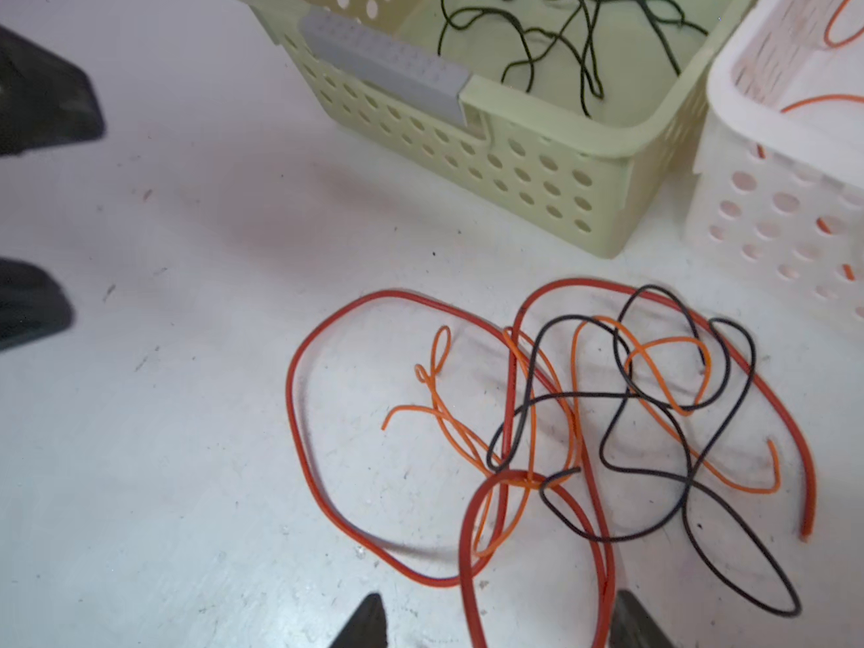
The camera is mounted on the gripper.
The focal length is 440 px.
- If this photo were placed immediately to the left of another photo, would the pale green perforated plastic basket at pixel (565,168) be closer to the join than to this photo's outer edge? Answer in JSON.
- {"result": "yes"}
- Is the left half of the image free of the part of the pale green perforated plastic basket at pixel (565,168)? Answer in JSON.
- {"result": "yes"}
